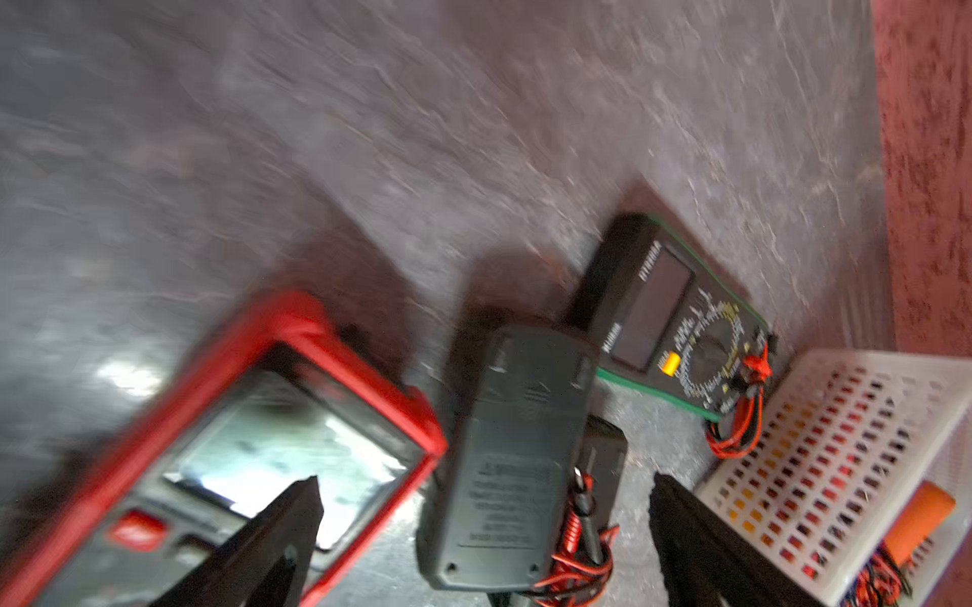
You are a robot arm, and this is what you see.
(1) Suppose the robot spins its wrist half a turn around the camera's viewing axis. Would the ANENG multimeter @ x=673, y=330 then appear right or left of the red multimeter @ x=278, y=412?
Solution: Left.
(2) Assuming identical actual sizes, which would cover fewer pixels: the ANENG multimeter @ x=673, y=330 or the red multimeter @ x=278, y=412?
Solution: The ANENG multimeter.
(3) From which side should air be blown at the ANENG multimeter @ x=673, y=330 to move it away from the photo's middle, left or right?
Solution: Left.
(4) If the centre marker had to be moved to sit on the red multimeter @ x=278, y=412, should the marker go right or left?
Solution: Left.
